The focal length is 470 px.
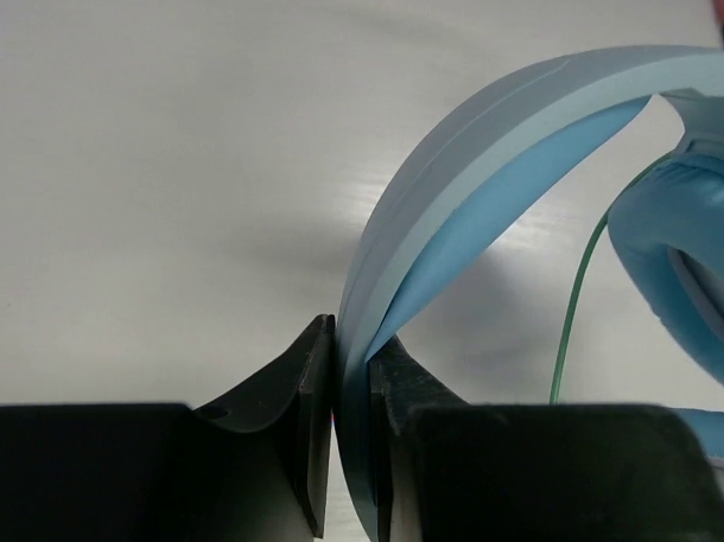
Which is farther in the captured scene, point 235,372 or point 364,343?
point 235,372

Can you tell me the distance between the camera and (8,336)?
25.9 cm

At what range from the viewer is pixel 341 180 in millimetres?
287

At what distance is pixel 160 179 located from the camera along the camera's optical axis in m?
0.274

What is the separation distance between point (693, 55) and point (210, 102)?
24.8 centimetres

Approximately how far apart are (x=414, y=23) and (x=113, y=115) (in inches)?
7.62

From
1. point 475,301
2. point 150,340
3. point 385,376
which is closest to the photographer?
point 385,376

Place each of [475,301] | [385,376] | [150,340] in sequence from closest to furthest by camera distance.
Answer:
[385,376], [150,340], [475,301]

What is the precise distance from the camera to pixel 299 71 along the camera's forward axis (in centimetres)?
28.7

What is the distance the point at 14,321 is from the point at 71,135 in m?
0.110

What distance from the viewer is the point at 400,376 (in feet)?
0.311

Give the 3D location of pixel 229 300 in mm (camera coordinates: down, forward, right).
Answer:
(18, 276, -78)

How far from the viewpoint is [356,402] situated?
113mm

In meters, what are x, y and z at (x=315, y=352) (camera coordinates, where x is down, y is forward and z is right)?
(0.019, 0.110, -0.011)

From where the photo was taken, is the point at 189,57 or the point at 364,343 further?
the point at 189,57

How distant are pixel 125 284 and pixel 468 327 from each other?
208 millimetres

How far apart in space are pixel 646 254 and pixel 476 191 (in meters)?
0.099

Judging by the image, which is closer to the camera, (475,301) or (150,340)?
(150,340)

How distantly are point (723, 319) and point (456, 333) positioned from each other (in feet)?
0.492

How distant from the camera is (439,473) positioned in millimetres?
31

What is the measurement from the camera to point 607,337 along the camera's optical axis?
1.005 ft

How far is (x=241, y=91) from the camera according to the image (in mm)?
282

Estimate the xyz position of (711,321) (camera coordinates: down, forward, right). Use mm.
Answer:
(19, 165, 127)
